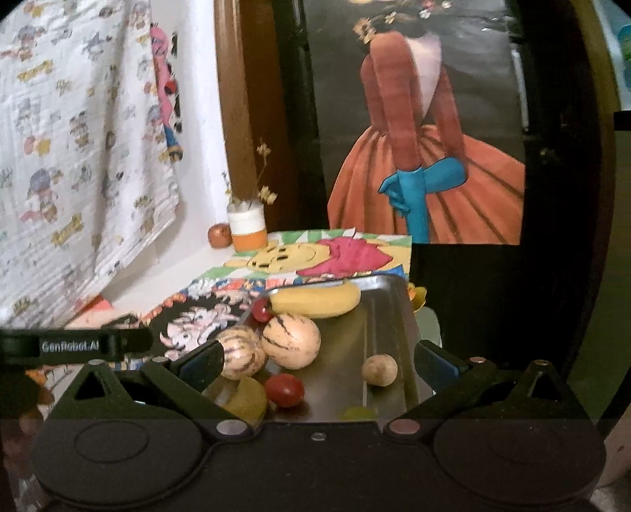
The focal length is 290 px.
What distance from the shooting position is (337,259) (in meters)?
0.523

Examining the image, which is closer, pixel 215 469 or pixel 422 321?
pixel 215 469

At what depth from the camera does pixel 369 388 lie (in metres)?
0.230

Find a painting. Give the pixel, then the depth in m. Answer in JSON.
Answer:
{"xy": [426, 158], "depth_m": 0.730}

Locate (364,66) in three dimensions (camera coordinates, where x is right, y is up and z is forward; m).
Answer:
(0.129, 0.571, 0.670)

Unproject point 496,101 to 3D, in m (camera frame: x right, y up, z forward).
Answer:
(0.486, 0.465, 0.597)

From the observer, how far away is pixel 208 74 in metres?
0.595

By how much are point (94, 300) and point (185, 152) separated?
0.404 meters

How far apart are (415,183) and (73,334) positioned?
81.7 centimetres

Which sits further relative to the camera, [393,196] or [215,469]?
[393,196]

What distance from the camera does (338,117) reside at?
0.756 metres

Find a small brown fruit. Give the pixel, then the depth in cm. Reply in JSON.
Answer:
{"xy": [379, 369], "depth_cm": 22.1}

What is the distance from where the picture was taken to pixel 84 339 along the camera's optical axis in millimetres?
116

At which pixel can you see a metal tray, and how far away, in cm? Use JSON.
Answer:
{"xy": [389, 311], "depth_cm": 33.0}

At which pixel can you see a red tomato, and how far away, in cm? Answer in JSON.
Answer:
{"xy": [285, 390], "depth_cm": 21.9}

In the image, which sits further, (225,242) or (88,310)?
(225,242)

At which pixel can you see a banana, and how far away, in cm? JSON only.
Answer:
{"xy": [316, 301], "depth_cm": 30.1}

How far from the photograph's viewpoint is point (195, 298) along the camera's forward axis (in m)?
0.448

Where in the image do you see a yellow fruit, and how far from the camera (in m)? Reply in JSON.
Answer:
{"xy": [247, 400], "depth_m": 0.205}

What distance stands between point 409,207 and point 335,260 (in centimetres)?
40.0

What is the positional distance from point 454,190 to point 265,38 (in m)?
0.694

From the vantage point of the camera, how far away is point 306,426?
5.6 cm

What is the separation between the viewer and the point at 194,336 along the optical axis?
0.346m
